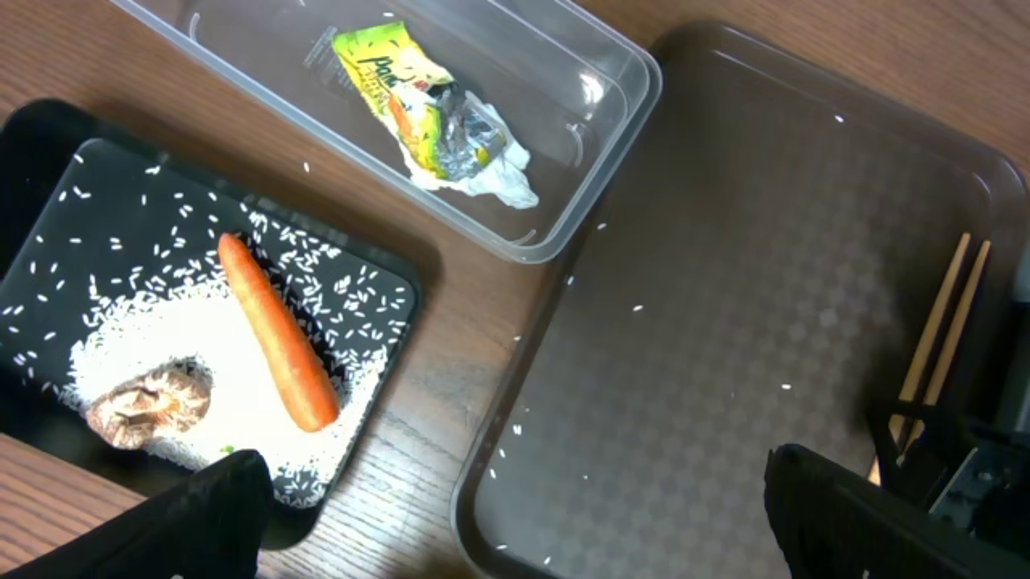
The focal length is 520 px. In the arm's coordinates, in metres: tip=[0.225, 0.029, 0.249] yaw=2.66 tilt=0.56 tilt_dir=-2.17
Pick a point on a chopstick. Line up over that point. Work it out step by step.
Chopstick: pixel (927, 338)
Going straight down, the gripper lands at: (486, 378)
Offset right in the image ~ 0.310 m
Offset up in the image ~ 0.031 m
Image right, in the arm's axes = (cos(yaw), sin(yaw)) = (cos(2.66), sin(2.66)) = (-0.886, 0.463)
Image up, in the arm's axes = (-sin(yaw), cos(yaw)) = (-0.463, -0.886)
Move = offset right * image right + offset up * image up = 0.310 * (-0.886, 0.463) + 0.031 * (-0.463, -0.886) = (-0.289, 0.116) m
New position = tip + move = (0.225, 0.029) + (-0.289, 0.116) = (-0.064, 0.145) m
Length of the move = sqrt((-0.289)**2 + 0.116**2) = 0.311 m
Lined up before the move (within 0.02 m)? 0.311 >= 0.02, so no
